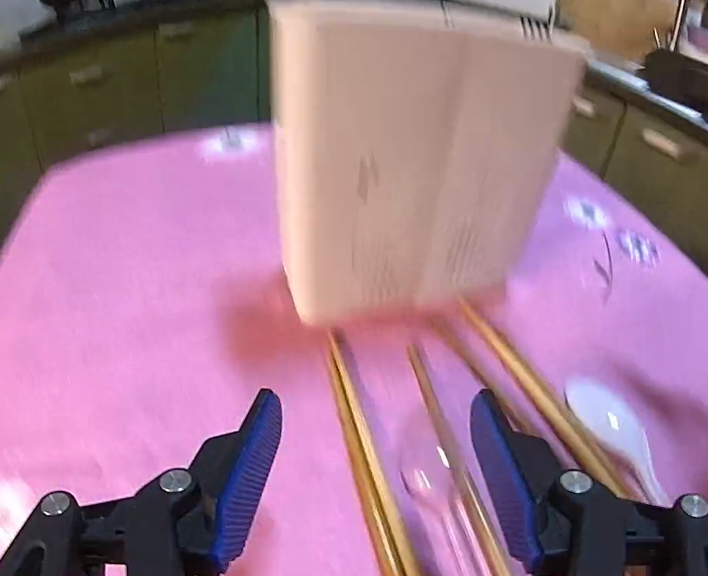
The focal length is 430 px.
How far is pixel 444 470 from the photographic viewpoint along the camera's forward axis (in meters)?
0.17

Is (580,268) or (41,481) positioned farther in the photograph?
(580,268)

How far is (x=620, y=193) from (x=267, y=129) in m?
0.68

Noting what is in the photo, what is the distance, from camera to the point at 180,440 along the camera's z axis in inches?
6.90

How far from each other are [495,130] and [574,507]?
0.15 m

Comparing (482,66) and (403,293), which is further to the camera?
(403,293)

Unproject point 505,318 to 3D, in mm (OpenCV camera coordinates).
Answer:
(91, 18, 246)

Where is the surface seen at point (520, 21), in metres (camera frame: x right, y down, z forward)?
(0.559, -0.922, 1.177)

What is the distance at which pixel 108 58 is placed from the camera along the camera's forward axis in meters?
1.05

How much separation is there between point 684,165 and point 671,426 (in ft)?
2.11

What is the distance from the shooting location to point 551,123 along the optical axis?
0.559 feet

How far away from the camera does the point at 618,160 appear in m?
0.68

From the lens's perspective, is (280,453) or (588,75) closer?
(280,453)

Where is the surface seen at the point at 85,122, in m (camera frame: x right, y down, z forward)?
(-0.895, -0.547, 1.127)

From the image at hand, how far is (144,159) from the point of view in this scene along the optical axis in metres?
0.38

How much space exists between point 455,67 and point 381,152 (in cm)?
4.5

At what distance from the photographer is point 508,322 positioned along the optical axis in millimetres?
244

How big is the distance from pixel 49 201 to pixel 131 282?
0.18 m

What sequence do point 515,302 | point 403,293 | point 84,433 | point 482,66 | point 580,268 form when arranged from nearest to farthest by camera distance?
point 482,66 < point 84,433 < point 403,293 < point 515,302 < point 580,268

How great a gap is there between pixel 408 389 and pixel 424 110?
0.13 meters

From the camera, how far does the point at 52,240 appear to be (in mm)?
278

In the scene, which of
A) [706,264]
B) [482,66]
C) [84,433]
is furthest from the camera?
[706,264]

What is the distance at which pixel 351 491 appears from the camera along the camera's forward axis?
0.541ft
